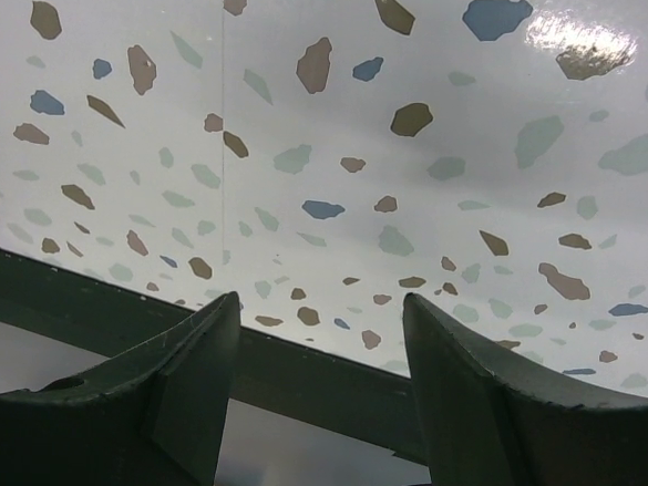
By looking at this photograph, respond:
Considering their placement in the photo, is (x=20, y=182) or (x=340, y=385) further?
(x=340, y=385)

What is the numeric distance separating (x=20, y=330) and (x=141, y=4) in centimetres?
34.8

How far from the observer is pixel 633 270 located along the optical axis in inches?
7.17

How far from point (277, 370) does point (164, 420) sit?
24.7 cm

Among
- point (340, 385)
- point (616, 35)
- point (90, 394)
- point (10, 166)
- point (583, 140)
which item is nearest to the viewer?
point (90, 394)

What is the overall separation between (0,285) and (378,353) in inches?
11.48

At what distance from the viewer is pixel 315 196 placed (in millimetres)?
197

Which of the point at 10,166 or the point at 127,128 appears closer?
the point at 127,128

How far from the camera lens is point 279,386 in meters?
0.33

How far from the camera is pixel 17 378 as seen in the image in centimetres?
48.6

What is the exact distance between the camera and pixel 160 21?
157 mm

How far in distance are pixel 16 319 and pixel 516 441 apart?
424 millimetres

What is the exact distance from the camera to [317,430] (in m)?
0.38

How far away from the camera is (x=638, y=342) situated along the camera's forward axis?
0.695 ft

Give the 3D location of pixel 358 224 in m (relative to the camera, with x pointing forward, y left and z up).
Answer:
(0.202, -0.016, 0.009)

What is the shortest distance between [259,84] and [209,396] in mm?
113

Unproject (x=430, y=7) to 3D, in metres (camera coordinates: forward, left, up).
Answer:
(0.132, -0.032, 0.072)

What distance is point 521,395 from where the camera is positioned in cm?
6.2

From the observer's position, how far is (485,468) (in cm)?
7.3

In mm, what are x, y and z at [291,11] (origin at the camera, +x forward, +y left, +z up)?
(143, 11, 76)

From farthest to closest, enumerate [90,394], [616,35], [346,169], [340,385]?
[340,385] > [346,169] > [616,35] > [90,394]

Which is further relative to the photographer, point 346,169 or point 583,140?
point 346,169

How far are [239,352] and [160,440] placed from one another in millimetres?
244
